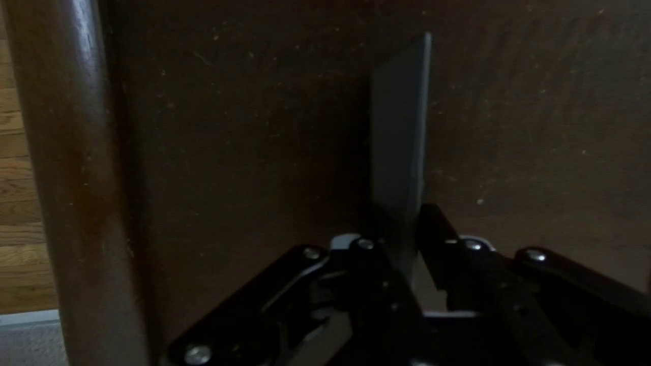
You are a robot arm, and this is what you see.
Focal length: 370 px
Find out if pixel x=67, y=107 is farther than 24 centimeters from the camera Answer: No
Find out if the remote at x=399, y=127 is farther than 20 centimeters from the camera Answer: No
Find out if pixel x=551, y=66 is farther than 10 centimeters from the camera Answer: Yes
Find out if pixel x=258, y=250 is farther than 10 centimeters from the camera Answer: Yes
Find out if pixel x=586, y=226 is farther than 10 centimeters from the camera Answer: Yes
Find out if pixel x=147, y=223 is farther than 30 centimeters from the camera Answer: No
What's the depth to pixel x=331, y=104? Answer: Estimated at 19.9 centimeters.
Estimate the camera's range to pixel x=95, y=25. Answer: Approximately 18.4 centimeters.
